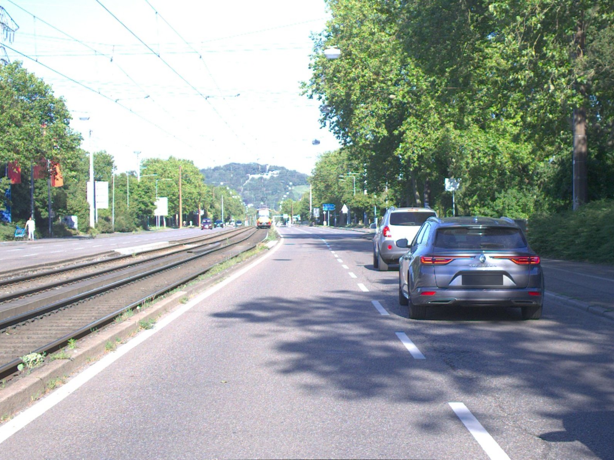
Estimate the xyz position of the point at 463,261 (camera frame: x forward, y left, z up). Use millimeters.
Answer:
(16844, -2006, -397)

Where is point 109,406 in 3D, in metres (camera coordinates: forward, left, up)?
(10.31, 1.55, -1.38)

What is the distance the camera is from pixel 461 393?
1095 centimetres

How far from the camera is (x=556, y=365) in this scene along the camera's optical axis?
42.7ft

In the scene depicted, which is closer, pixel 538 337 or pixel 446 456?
pixel 446 456

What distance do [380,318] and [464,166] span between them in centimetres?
5782

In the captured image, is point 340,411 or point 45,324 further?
point 45,324

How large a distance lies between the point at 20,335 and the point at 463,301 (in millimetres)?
6821

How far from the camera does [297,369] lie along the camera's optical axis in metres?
12.7

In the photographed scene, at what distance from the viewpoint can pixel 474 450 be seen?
845cm

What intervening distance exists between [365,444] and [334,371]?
4.03 metres

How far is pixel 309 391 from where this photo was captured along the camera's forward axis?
1116 cm

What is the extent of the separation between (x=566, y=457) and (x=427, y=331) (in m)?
8.65

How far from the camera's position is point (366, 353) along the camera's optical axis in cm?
1404

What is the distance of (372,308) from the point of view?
814 inches

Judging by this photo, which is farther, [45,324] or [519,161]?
[519,161]

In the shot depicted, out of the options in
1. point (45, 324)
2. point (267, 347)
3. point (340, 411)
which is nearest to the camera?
point (340, 411)

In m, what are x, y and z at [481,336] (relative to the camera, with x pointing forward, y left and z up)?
(16.04, -2.13, -1.30)

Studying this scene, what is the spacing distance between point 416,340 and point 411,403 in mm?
5009

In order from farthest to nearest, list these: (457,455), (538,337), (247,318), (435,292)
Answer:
(247,318) → (435,292) → (538,337) → (457,455)

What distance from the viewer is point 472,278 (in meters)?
16.8

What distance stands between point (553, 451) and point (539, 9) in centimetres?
2584

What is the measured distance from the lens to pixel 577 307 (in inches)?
839
